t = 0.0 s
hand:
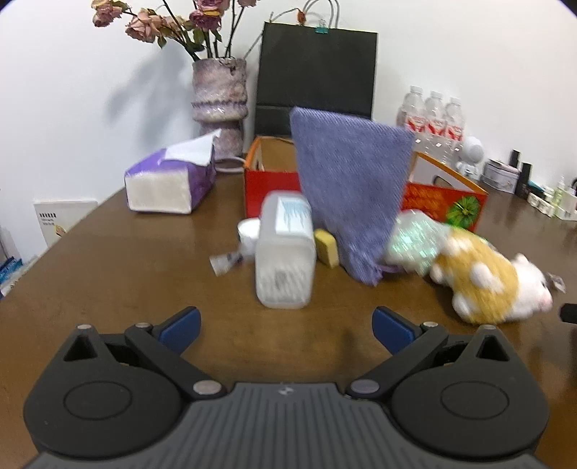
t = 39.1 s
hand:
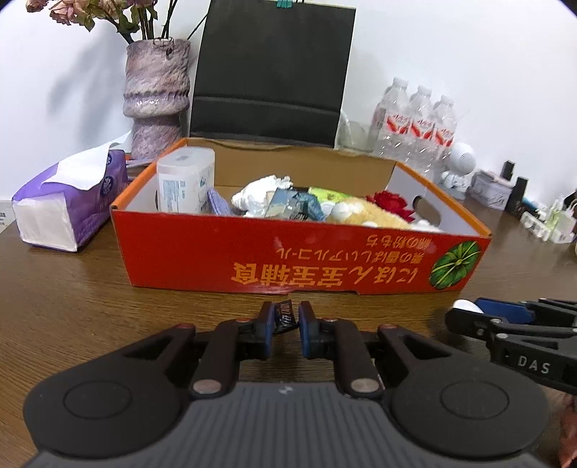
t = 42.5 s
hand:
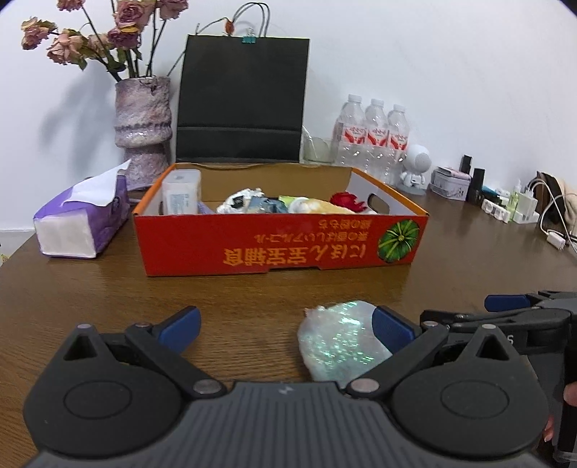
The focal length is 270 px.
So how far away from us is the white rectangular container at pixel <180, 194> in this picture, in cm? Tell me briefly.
27.8 cm or so.

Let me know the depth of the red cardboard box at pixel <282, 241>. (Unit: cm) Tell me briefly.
I'd estimate 26.3 cm.

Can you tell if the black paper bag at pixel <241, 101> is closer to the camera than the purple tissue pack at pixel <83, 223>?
No.

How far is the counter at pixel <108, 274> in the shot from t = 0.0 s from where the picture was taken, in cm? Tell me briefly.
Maybe 22.3 cm.

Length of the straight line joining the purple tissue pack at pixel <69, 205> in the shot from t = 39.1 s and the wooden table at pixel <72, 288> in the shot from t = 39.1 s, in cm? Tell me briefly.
I get 7.5 cm.

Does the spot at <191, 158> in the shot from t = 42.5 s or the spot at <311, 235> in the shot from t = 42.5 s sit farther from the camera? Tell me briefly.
The spot at <191, 158> in the shot from t = 42.5 s is the farther one.

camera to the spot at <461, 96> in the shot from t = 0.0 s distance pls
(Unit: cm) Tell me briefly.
About 56.0 cm from the camera.

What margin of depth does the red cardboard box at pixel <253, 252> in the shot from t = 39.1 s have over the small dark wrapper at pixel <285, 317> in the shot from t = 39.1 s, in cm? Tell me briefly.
4.3 cm more distance.

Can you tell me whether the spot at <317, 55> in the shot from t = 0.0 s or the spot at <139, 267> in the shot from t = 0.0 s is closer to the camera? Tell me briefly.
The spot at <139, 267> in the shot from t = 0.0 s.

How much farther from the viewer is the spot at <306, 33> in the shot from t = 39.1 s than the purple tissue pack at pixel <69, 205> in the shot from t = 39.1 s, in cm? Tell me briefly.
Estimated 16.0 cm.

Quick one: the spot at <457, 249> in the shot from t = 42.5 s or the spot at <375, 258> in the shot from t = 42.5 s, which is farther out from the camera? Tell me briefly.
The spot at <457, 249> in the shot from t = 42.5 s is deeper.

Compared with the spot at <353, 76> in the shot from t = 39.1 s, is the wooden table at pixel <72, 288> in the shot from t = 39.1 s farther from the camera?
No.

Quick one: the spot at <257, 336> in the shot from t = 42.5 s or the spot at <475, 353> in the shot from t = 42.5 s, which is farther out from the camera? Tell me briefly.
The spot at <257, 336> in the shot from t = 42.5 s is more distant.

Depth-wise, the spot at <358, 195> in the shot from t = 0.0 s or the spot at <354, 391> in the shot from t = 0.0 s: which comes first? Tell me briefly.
The closer one is the spot at <354, 391> in the shot from t = 0.0 s.

